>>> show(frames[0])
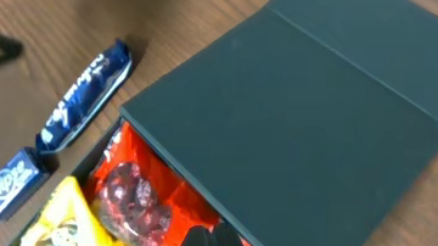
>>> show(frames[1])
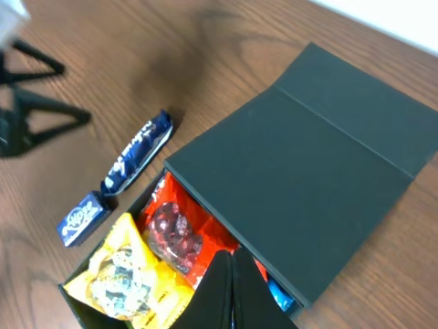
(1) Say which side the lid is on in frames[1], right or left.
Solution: Right
